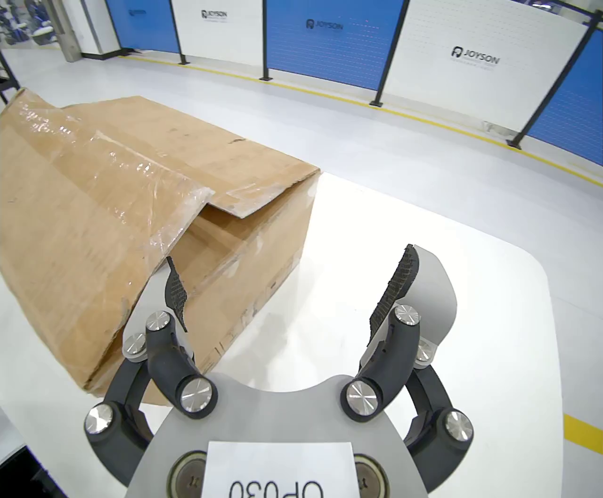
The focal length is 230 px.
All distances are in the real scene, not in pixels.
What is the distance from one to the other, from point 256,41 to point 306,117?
140.9 centimetres

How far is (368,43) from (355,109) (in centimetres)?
63.9

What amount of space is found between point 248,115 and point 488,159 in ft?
7.11

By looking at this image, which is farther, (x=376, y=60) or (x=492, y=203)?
(x=376, y=60)

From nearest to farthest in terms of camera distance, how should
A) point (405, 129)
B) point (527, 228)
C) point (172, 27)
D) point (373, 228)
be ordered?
1. point (373, 228)
2. point (527, 228)
3. point (405, 129)
4. point (172, 27)

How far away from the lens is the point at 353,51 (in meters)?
2.22

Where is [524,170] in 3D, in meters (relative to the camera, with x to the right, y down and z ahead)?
(2.034, -0.592, 1.743)

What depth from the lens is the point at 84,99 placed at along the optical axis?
2.11m

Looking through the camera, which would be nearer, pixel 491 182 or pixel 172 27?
pixel 491 182

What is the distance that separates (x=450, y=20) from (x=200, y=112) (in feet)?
7.71

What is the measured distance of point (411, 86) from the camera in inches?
86.20

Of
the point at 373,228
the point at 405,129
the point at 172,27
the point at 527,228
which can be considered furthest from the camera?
the point at 172,27

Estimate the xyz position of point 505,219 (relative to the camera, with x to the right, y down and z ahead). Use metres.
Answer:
(1.408, -0.125, 1.353)

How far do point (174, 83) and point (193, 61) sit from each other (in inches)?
35.87

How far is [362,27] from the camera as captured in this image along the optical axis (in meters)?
2.04

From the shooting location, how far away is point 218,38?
2.72 metres

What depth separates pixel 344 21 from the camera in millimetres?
2080

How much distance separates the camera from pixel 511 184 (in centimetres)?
160.1

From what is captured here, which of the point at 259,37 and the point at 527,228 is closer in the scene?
the point at 527,228

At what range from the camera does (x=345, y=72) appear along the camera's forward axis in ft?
7.87

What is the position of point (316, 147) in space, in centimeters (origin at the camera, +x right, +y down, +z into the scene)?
(20.3, -72.0, 175.7)

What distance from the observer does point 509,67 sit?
169.6 centimetres

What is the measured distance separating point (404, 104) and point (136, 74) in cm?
320.4
